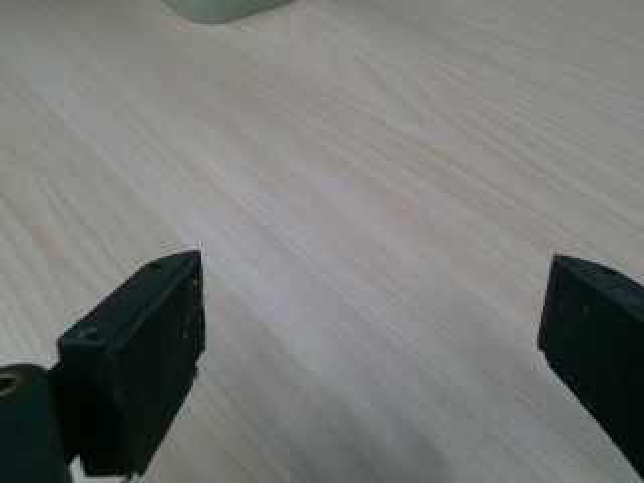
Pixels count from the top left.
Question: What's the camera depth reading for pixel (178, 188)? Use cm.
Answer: 18.2 cm

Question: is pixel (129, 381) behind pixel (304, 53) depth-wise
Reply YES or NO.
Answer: NO

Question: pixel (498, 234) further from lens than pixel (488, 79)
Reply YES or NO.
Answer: NO

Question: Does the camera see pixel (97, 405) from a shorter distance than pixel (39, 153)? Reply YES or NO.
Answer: YES

